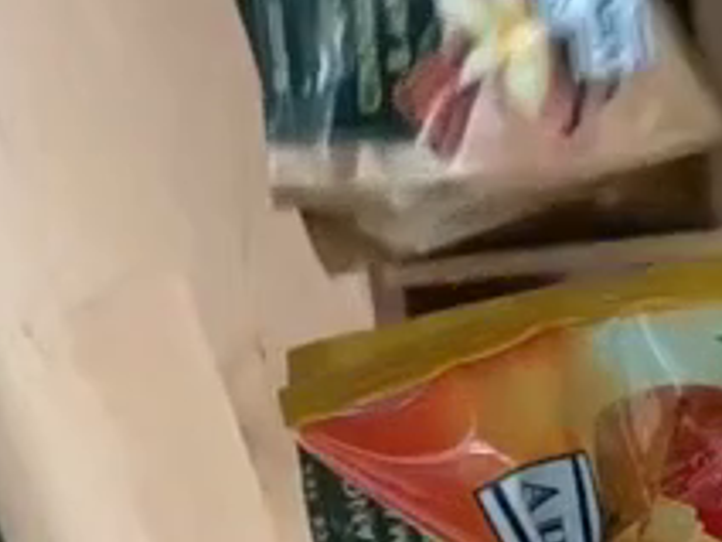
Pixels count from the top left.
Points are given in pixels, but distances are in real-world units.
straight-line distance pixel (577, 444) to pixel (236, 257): 20.7cm
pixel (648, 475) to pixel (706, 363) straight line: 1.2cm
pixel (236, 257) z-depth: 30.1cm
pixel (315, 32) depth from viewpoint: 18.7cm
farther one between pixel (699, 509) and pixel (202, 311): pixel (202, 311)
